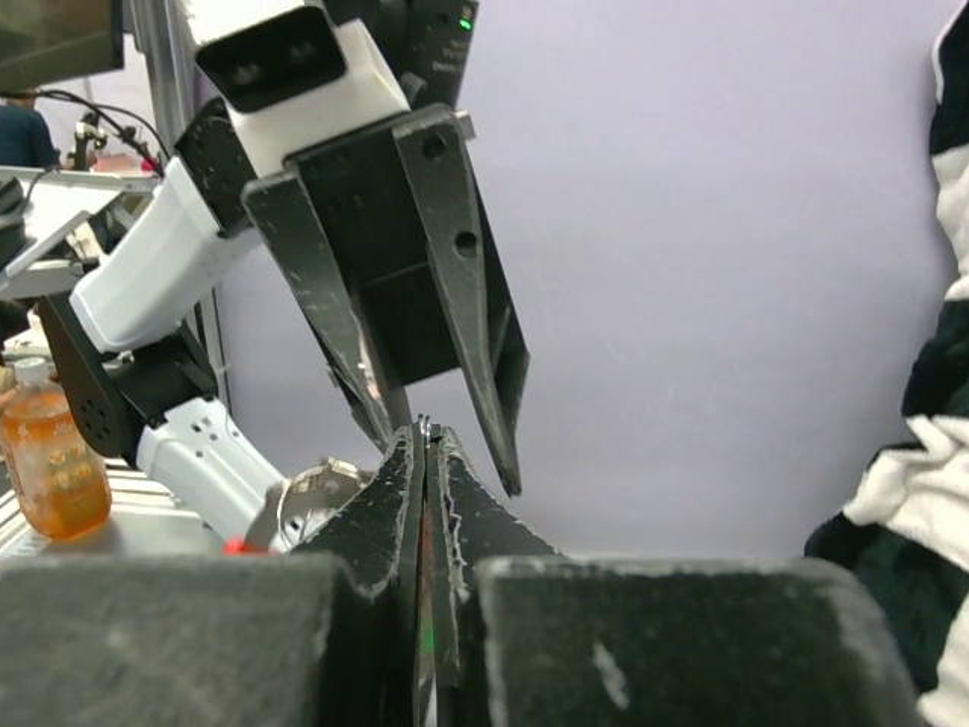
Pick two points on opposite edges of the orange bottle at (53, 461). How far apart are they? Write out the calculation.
Real span ~ 20.1 cm
Edge pixels: (18, 362), (79, 534)
Apparent span = sqrt((79 - 18)**2 + (534 - 362)**2) = 182 px
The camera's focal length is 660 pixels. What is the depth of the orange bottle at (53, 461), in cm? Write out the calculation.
Depth = focal length * real span / apparent span = 660 * 20.1 / 182 = 72.9 cm
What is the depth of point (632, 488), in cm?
73.5
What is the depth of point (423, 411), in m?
0.75
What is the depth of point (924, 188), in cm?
58.2
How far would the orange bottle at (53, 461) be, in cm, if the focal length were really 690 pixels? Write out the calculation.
Depth = focal length * real span / apparent span = 690 * 20.1 / 182 = 76.2 cm
